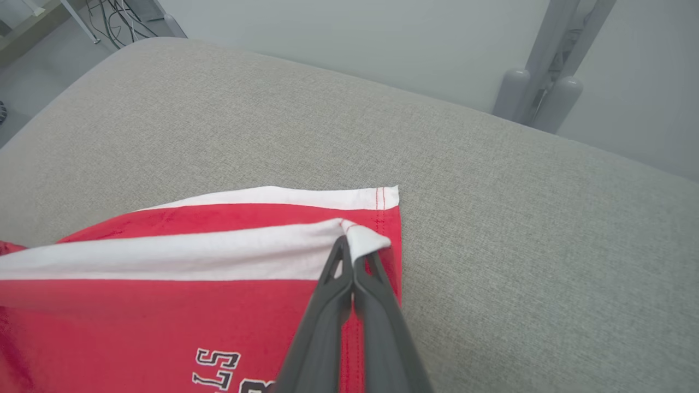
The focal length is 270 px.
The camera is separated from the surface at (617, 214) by 0.197 metres.
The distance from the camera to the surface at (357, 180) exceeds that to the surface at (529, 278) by 0.057 metres.
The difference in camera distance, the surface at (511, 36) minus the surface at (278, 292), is 0.216 metres.
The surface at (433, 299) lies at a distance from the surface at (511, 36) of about 0.414 metres.
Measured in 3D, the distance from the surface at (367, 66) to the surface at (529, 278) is 0.508 metres.
